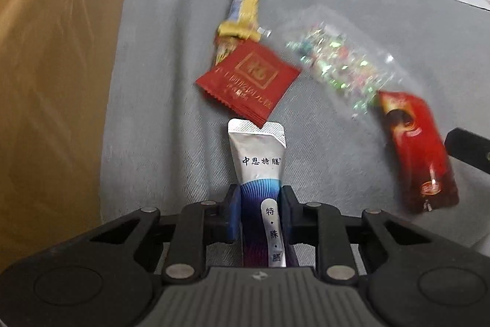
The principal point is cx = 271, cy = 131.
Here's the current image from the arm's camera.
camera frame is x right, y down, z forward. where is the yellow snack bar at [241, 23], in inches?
(-0.8, -3.7, 9.5)
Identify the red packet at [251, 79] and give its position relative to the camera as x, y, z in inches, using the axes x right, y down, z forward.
(-0.3, -1.4, 8.2)
